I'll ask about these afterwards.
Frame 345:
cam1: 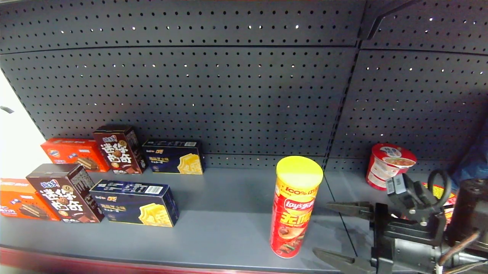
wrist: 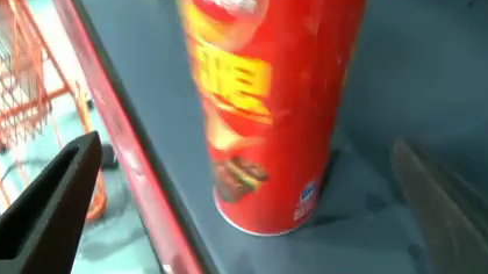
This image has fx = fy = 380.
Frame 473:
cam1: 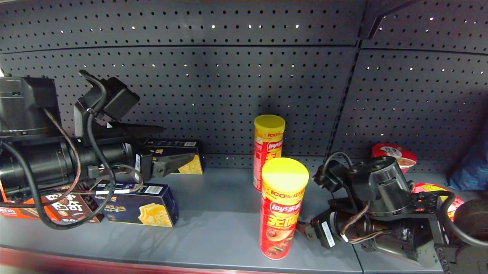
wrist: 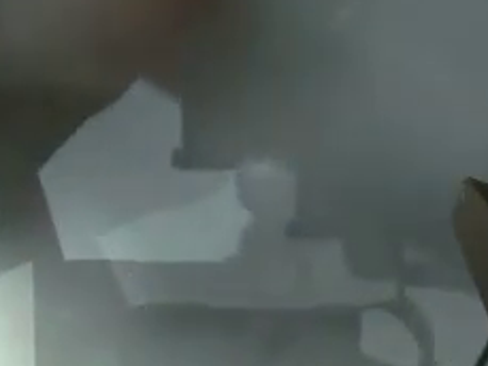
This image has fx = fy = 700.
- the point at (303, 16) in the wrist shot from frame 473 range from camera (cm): 23.4
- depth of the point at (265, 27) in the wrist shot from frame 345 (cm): 13.2
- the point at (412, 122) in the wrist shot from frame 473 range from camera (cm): 23.3
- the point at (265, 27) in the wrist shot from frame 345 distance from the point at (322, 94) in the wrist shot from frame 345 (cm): 4.5
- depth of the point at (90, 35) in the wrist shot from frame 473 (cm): 21.8
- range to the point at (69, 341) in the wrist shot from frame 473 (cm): 19.5
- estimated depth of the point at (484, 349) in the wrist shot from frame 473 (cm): 21.9
